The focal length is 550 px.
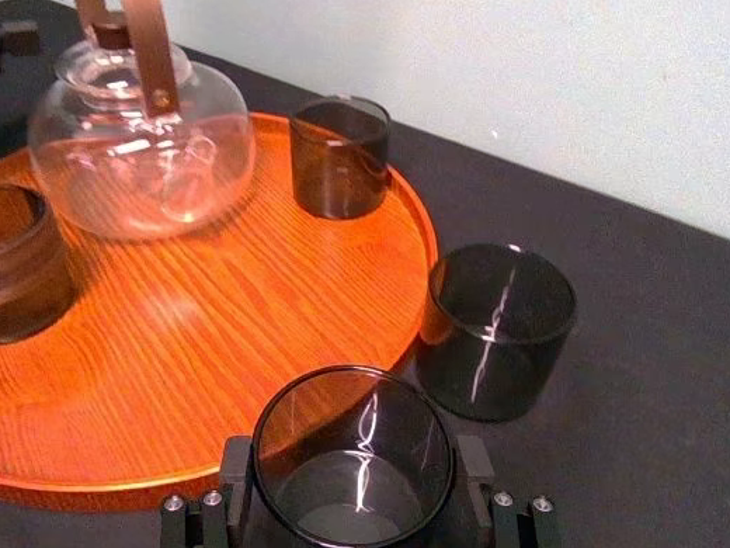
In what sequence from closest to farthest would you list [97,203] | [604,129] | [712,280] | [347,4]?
[97,203] < [712,280] < [604,129] < [347,4]

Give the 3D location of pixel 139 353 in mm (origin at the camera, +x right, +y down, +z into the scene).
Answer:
(-116, 41, 278)

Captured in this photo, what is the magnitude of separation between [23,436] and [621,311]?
31.7 cm

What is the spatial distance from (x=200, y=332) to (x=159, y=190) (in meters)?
0.090

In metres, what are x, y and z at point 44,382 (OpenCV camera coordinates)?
(-0.158, 0.054, 0.261)

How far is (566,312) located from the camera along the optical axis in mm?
249

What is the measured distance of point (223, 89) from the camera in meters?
0.353

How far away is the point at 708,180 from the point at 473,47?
189 millimetres

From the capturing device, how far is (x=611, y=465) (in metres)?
0.248

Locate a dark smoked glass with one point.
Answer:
(354, 455)

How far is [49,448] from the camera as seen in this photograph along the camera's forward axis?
23.4cm

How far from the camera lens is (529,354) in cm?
22.9

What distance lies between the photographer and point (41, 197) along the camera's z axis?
0.280 meters

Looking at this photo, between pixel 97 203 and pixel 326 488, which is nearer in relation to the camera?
pixel 326 488

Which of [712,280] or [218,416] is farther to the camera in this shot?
[712,280]

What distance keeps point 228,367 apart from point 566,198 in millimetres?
272

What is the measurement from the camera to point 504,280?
0.915ft

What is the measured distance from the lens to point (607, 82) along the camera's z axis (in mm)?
386
